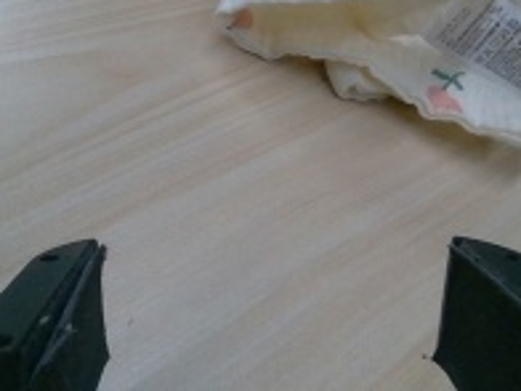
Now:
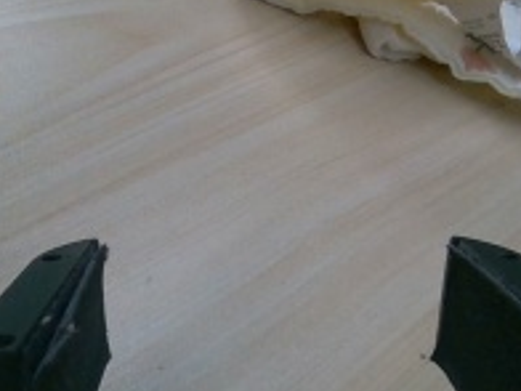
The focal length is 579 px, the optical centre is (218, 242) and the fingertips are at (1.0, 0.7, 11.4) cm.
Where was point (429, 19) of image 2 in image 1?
[394, 59]
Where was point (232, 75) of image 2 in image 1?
[215, 115]
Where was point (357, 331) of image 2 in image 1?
[340, 371]
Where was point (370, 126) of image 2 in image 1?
[345, 167]
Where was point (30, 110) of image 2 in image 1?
[15, 150]
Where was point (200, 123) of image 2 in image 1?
[183, 163]
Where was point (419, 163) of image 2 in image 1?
[395, 204]
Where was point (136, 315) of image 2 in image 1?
[121, 355]
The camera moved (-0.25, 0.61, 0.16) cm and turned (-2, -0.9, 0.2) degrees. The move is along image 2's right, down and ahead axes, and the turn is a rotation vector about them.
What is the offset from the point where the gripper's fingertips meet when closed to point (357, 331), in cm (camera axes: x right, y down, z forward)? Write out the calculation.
In image 1: (340, 371)
Lens distortion: small
Without the rotation = (340, 371) rotated by (2, 0.9, -0.2) degrees = (349, 350)
Shift in y = 350 - 331 = 19 px
Pixels from centre = 350 - 242 = 108 px
Depth = (focal length * move down - pixels from centre * move ahead) / shift = (579 * 0.61 - 108 * 0.16) / 19 = (353.19 - 17.28) / 19 = 335.91 / 19 = 17.7 cm
Right of the camera = (x - centre x) * depth / focal length = (357 - 218) * 17.7 / 579 = 4.2 cm
Down from the camera = (y - centre y) * depth / focal length = (331 - 242) * 17.7 / 579 = 2.7 cm
From the fingertips = (right, down, depth) - fingertips = (4.2, 2.7, 17.7) - (1.0, 0.7, 11.4) = (3.2, 2.0, 6.3) cm
Is that point where the fingertips would close? no
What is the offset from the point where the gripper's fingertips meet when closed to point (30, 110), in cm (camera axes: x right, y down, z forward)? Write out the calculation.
In image 1: (15, 150)
Lens distortion: small
Without the rotation = (15, 150) rotated by (2, 0.9, -0.2) degrees = (24, 130)
Shift in y = 130 - 110 = 20 px
Pixels from centre = 130 - 242 = -112 px
Depth = (focal length * move down - pixels from centre * move ahead) / shift = (579 * 0.61 - (-112) * 0.16) / 20 = (353.19 - (-17.92)) / 20 = 371.11 / 20 = 18.6 cm
Right of the camera = (x - centre x) * depth / focal length = (30 - 218) * 18.6 / 579 = -6.0 cm
Down from the camera = (y - centre y) * depth / focal length = (110 - 242) * 18.6 / 579 = -4.2 cm
From the fingertips = (right, down, depth) - fingertips = (-6.0, -4.2, 18.6) - (1.0, 0.7, 11.4) = (-7.0, -4.9, 7.2) cm
Is that point where the fingertips would close? no
